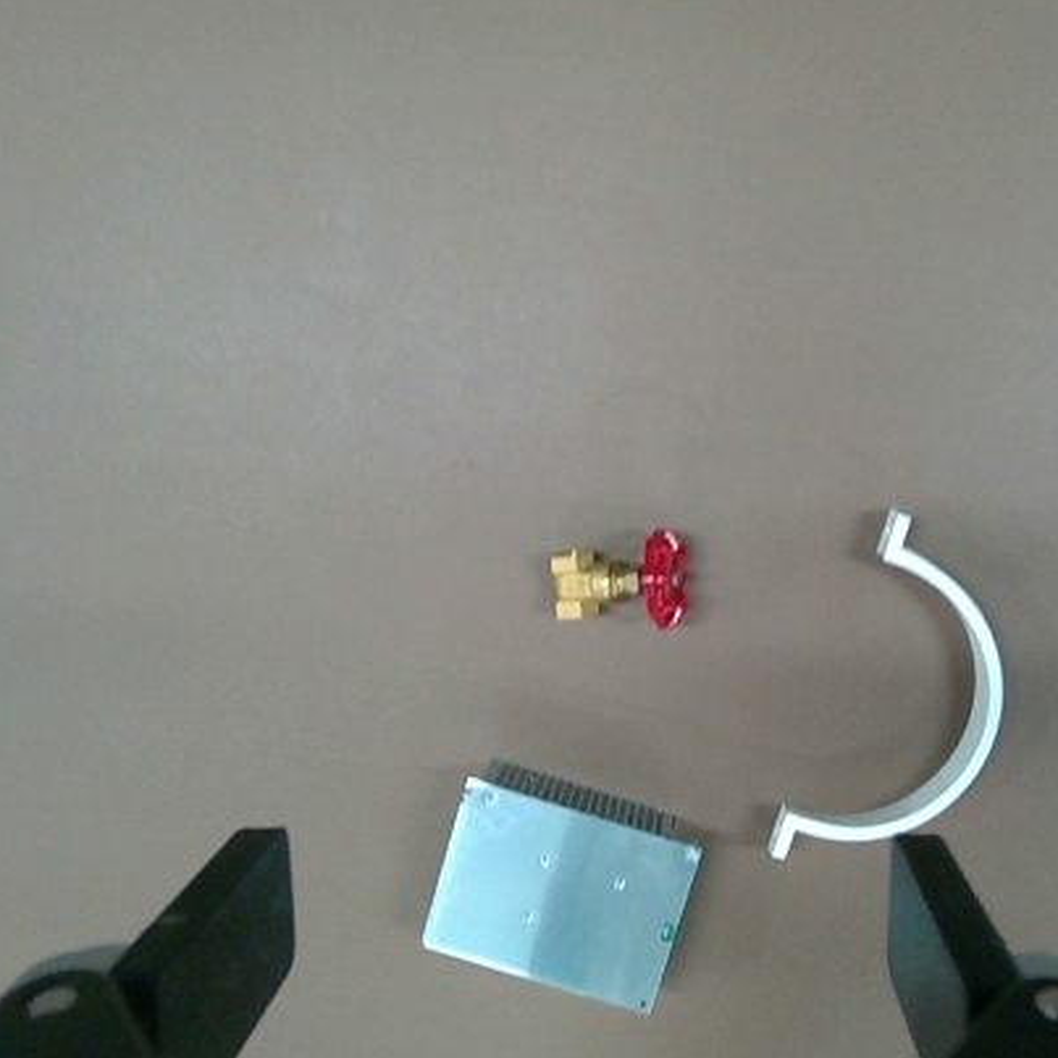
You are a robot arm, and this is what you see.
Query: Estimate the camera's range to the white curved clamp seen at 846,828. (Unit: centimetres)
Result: That's 54.7 centimetres.
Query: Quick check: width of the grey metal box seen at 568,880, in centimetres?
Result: Something like 12.8 centimetres.
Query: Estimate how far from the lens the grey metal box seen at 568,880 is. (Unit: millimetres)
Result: Depth: 540 millimetres.
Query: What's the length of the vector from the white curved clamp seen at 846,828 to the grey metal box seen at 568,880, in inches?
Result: That's roughly 6.0 inches.
